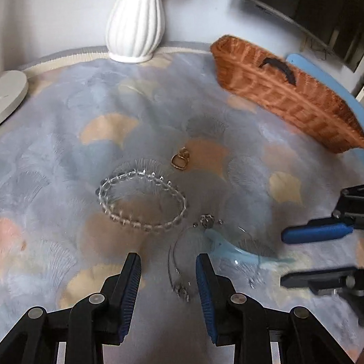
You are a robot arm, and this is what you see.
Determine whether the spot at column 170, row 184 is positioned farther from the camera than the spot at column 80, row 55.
no
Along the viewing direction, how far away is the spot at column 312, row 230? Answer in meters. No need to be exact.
roughly 0.13 m
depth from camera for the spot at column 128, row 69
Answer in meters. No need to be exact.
roughly 0.27 m
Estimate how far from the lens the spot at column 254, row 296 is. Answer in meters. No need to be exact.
roughly 0.13 m
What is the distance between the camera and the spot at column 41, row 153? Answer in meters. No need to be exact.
roughly 0.15 m
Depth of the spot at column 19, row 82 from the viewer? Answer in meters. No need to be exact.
roughly 0.19 m
